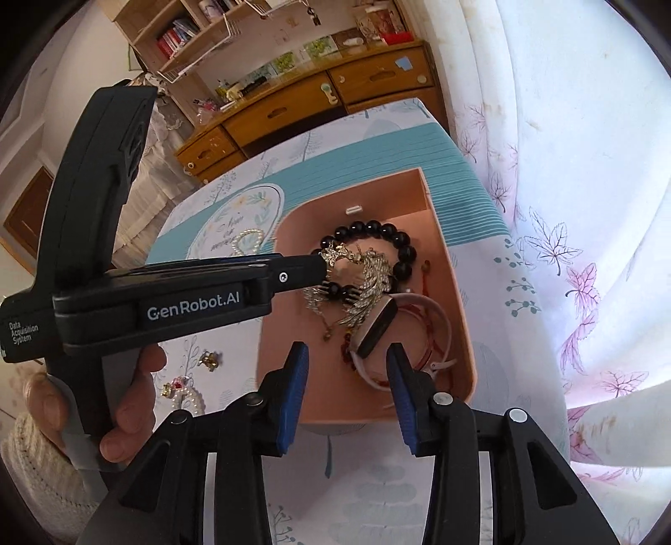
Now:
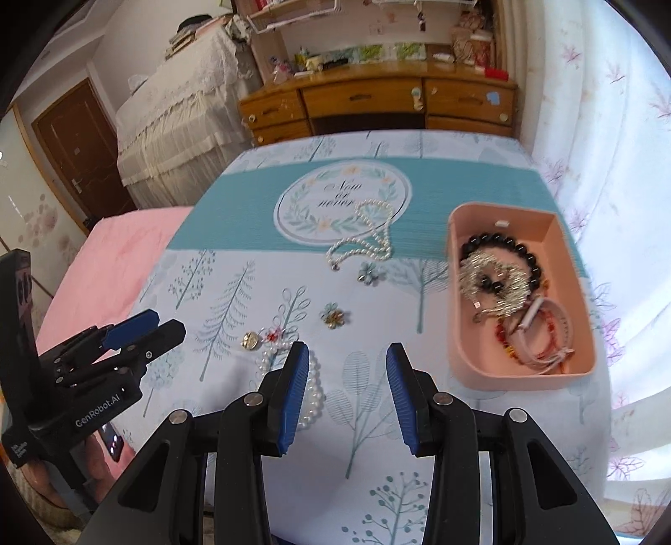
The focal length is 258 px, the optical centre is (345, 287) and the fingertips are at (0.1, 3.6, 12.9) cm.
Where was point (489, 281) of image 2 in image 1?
[336, 286]
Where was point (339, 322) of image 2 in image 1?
[214, 364]
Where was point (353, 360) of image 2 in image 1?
[224, 399]
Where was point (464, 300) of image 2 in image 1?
[313, 316]
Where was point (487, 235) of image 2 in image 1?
[343, 229]
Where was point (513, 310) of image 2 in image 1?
[363, 318]
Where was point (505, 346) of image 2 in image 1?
[353, 368]
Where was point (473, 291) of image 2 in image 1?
[318, 303]
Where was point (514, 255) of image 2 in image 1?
[380, 242]
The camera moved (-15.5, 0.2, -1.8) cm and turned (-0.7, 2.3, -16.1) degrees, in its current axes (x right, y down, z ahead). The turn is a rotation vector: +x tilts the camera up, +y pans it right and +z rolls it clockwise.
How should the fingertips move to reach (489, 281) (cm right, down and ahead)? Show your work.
Same point in image 1: (336, 286)
Lens distortion: too large to triangulate
Estimated depth ≈ 22.1 cm
Right of the camera ≈ 13.8 cm
Down from the camera ≈ -0.6 cm
Offset = (right, down, depth) − fingertips = (13.8, -0.6, 22.1) − (0.1, 3.6, 12.9) = (13.7, -4.2, 9.2) cm
Between the fingers? no
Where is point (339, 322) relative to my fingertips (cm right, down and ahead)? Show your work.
Same point in image 1: (214, 364)
Lens distortion: too large to triangulate
Estimated depth ≈ 24.6 cm
Right of the camera = (x − centre x) × depth / focal length = (339 − 345) × 24.6 / 258 = -0.6 cm
Down from the camera = (y − centre y) × depth / focal length = (322 − 287) × 24.6 / 258 = 3.3 cm
Offset = (right, down, depth) − fingertips = (-0.6, 3.3, 24.6) − (0.1, 3.6, 12.9) = (-0.7, -0.3, 11.7) cm
Between the fingers? no
